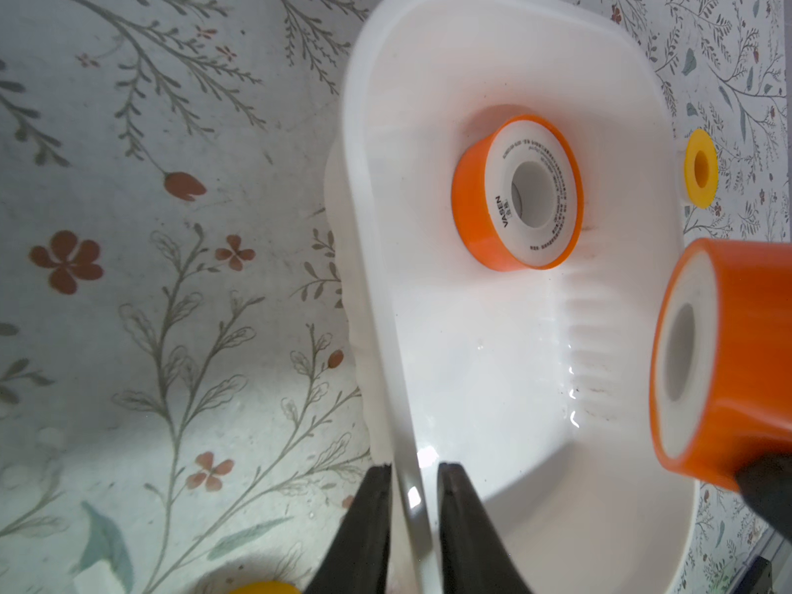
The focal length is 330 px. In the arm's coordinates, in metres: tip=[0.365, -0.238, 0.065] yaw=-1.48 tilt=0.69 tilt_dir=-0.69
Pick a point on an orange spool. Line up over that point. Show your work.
Orange spool: pixel (771, 374)
Spot straight below the gripper: (356, 415)
Offset right in the image: about 0.054 m
Offset up in the image: about 0.034 m
Image right, in the arm's axes = (cos(yaw), sin(yaw)) = (cos(-1.48), sin(-1.48)) = (0.091, -0.996)
Image up, in the arm's axes = (-sin(yaw), cos(yaw)) = (0.996, 0.091)
Move = offset right * image right + offset up * image up = 0.054 * (0.091, -0.996) + 0.034 * (0.996, 0.091) = (0.039, -0.051) m
New position = tip + move = (0.365, -0.238) + (0.039, -0.051) = (0.404, -0.289) m
Length of the move = sqrt(0.039^2 + (-0.051)^2) = 0.064 m
Lined up to begin with (within 0.02 m)? 0.064 >= 0.02, so no
